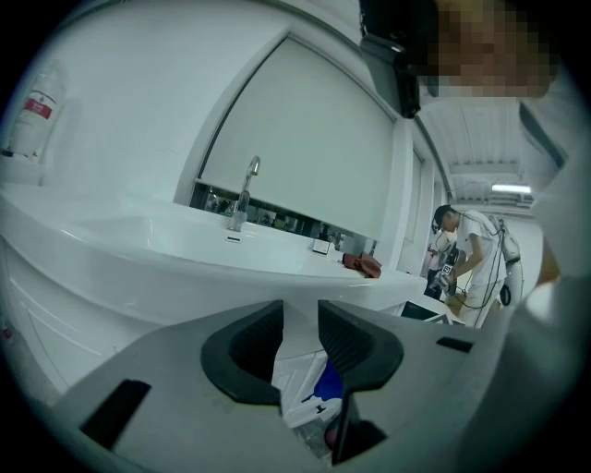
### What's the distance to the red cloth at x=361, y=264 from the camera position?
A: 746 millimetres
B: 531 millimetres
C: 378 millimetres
C

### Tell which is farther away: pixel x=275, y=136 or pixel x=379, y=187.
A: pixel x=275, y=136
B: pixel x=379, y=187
B

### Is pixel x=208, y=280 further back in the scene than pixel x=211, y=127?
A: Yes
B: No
B

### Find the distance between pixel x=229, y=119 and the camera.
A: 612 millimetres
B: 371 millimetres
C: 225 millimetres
A

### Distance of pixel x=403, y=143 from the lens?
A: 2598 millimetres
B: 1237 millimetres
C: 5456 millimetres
B

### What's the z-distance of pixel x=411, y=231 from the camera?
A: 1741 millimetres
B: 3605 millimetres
A

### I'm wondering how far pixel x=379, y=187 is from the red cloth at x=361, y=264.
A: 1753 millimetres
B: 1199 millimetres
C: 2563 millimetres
B

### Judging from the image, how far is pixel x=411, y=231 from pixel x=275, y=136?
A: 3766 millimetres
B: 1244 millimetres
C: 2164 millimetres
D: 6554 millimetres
C

